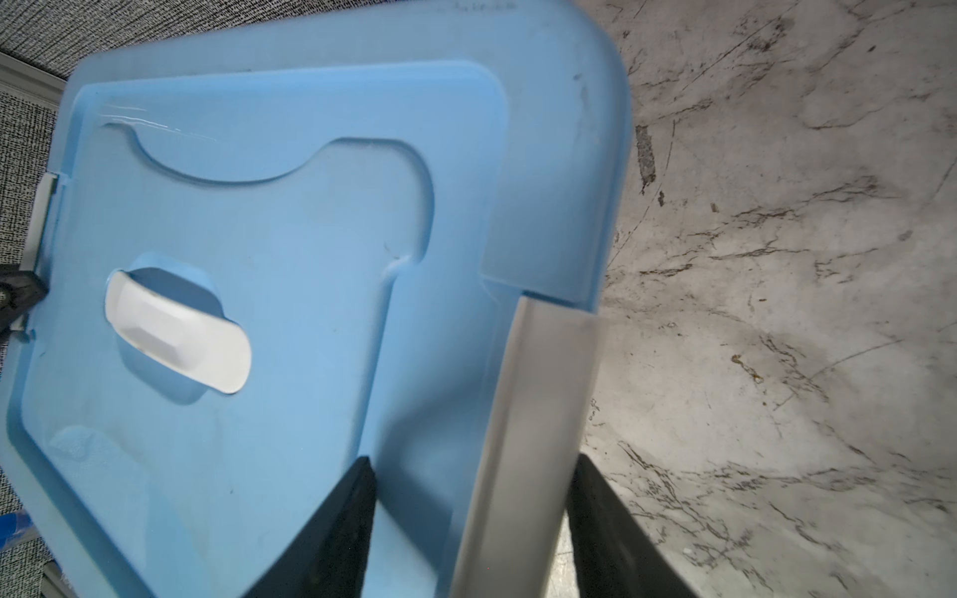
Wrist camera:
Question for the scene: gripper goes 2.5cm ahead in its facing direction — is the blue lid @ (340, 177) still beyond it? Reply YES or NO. YES
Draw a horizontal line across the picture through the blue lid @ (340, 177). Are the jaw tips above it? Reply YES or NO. NO.
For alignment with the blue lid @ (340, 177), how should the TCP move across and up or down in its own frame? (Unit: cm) Go 3.7cm left and 6.9cm up.
